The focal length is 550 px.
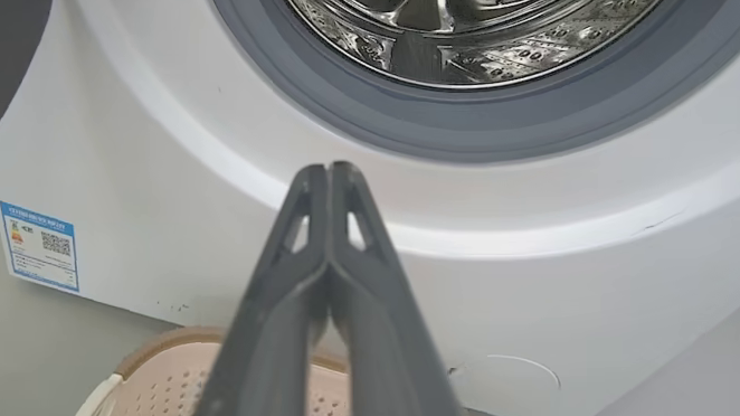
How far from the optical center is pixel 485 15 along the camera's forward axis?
2.361 ft

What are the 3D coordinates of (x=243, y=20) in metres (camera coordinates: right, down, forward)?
(-0.083, -0.122, 0.345)

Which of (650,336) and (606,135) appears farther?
(650,336)

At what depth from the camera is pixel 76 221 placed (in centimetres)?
47.7

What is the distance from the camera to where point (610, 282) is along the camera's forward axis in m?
0.45

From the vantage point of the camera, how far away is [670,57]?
1.105 ft

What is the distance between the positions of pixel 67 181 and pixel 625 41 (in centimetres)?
44.4

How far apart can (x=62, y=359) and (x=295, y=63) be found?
399 mm

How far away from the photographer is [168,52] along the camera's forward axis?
368mm

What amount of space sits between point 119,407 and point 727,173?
1.495 feet

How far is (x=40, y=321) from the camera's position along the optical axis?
56.2cm

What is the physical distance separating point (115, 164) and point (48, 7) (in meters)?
0.16

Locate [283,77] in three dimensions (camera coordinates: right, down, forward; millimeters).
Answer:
(-61, -90, 370)

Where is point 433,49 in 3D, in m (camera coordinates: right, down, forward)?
(0.080, -0.206, 0.704)

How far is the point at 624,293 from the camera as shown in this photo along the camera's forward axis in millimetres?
456

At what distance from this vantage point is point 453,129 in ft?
1.29

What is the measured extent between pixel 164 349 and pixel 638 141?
37.7cm

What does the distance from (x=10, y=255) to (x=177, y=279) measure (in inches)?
6.89

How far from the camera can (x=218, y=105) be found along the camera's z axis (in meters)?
0.40

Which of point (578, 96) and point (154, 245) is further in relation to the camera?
point (154, 245)
